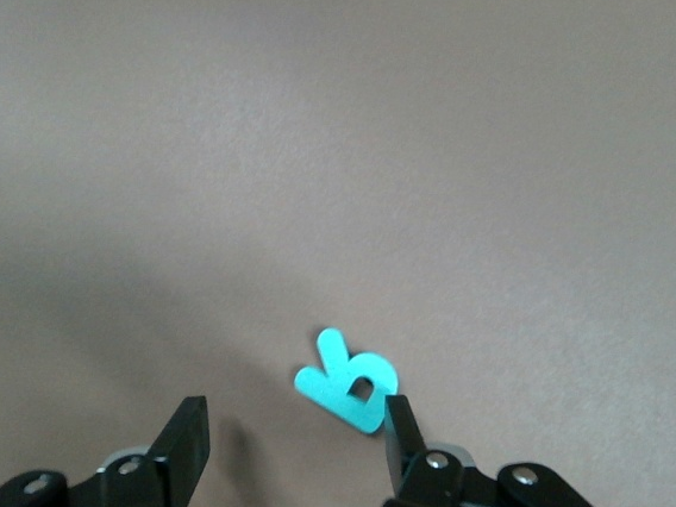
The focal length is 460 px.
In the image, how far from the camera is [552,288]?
17.8 centimetres

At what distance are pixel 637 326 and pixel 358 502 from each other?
0.401 ft

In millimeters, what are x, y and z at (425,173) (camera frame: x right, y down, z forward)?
(35, -33, 188)

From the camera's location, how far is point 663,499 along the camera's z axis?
16.4cm

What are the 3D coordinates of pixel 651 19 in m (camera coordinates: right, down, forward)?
(0.132, -0.098, 0.194)

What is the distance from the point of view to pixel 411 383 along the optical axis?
17.5 cm

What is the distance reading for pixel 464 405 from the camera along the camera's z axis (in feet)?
0.566

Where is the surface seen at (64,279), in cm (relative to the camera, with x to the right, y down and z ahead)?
(-11.4, 1.1, 18.9)

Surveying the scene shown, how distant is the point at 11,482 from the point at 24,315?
4.13 inches

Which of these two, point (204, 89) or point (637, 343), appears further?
point (204, 89)

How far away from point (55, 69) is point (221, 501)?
0.659ft

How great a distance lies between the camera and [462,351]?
17.6 centimetres

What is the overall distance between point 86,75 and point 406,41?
0.145m

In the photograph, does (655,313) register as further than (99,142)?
No

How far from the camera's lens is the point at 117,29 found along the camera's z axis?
20.8 cm

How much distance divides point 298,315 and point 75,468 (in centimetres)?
10.5

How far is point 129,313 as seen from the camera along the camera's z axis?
18.5 cm

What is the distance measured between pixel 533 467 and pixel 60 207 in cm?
19.9

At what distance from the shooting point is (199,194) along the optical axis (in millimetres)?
192

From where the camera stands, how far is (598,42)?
193 millimetres

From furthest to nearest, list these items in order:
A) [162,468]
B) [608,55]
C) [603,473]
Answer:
[608,55] > [603,473] > [162,468]

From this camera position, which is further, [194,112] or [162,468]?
[194,112]

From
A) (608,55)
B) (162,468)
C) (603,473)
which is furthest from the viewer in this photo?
(608,55)
